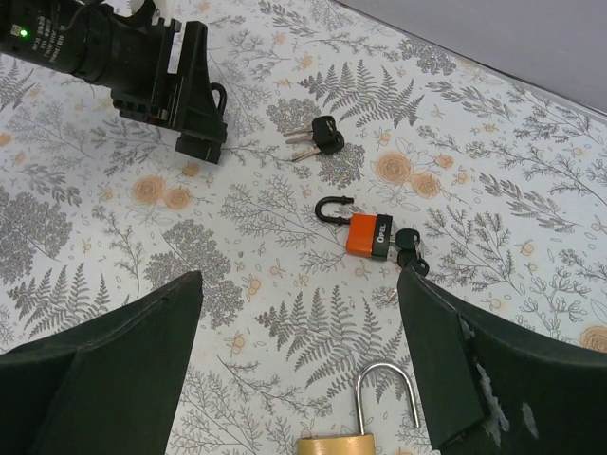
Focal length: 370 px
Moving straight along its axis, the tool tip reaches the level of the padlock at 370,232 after 6 inches.
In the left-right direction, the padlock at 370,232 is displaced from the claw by 3 inches right.
